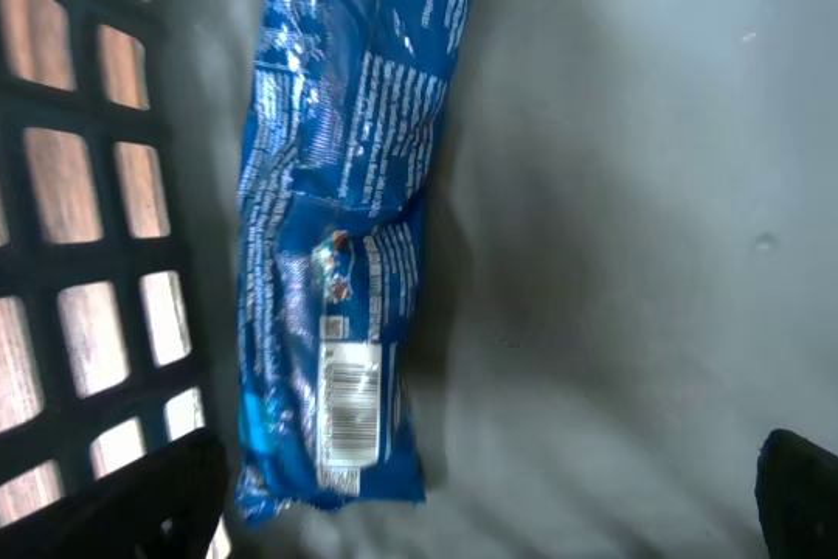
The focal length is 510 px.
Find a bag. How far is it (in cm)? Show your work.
Position in the image: (356, 55)
Opposite edges: (239, 252), (420, 268)
Size in pixels = √((420 − 239)² + (268 − 252)²) = 182 px
True size ≈ 4.9 cm
Distance from the camera = focal length × true size / size in pixels = 510 × 4.9 / 182 = 13.7 cm
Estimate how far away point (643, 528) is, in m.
0.17
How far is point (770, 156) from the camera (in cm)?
15.8
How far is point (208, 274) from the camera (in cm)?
15.4
